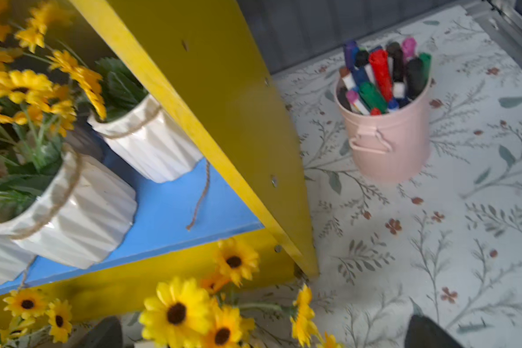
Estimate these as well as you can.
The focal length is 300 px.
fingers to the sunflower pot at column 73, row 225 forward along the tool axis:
13.9 cm
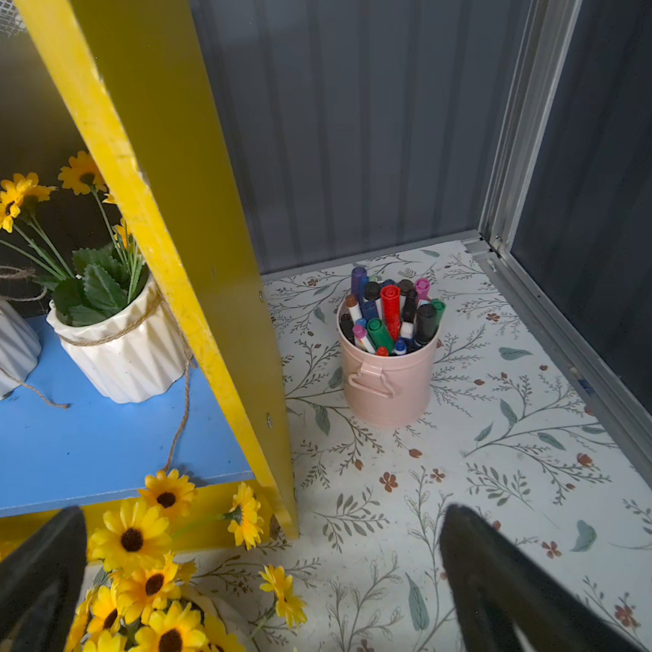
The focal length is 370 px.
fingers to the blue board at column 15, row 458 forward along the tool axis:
15.3 cm
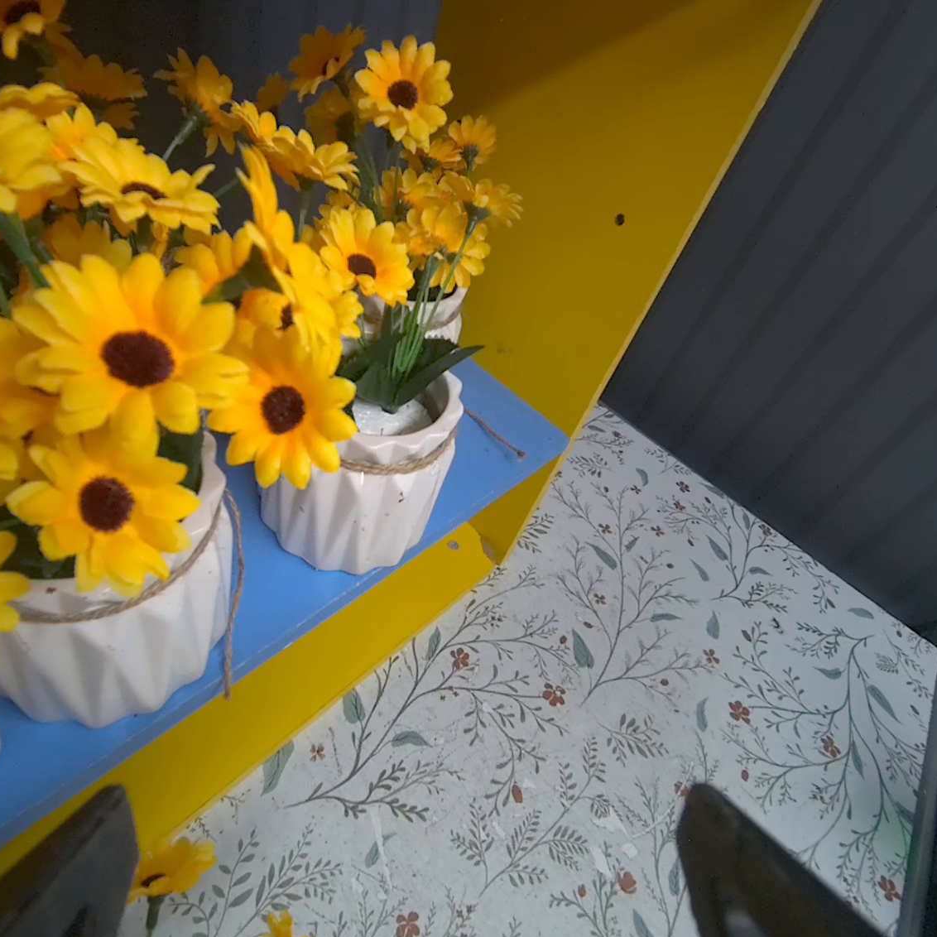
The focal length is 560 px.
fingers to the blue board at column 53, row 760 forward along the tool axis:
6.9 cm
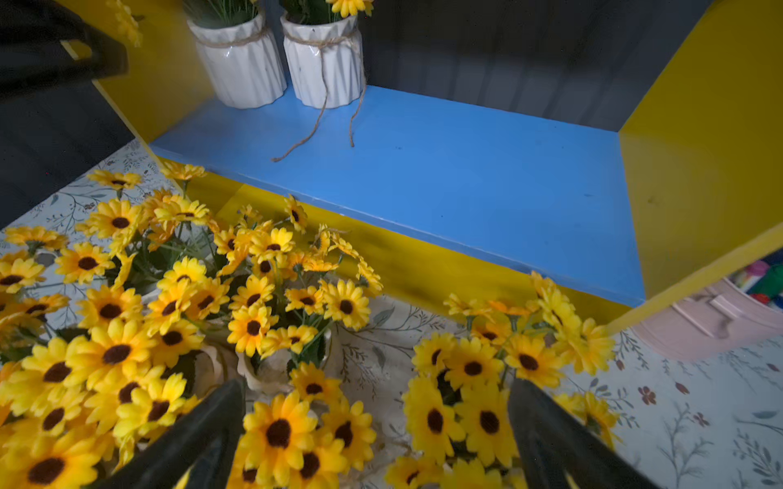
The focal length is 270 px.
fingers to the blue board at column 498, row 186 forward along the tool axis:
20.8 cm
